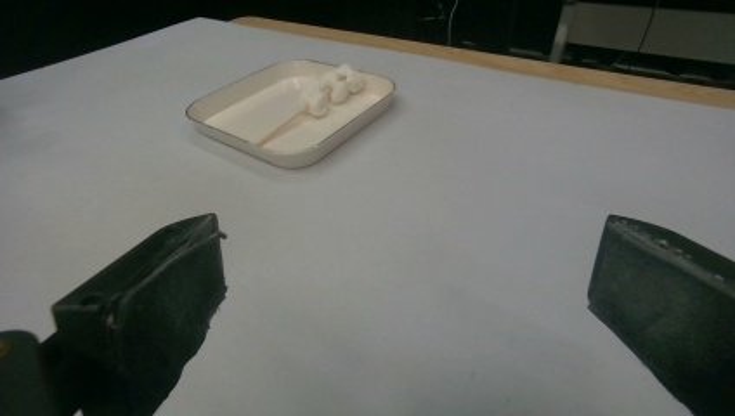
Operator: Quick one: depth of the lumps at pixel <333, 87> (cm)? Number only.
Robot: 36.9
Operator: What's the length of the vector from the lumps at pixel <333, 87> to point <425, 299> (cm)? Number only.
Robot: 24.9
Operator: Tell me how far it is between point <42, 271> and point <458, 330>. (Unit: cm) Number only.
Robot: 24.2
Operator: Point <711, 52> is how far from the camera (cm)? Number only.
Robot: 139.0
Operator: Does point <364, 262> lie beyond 50 cm of the camera? (Y/N)
Robot: N
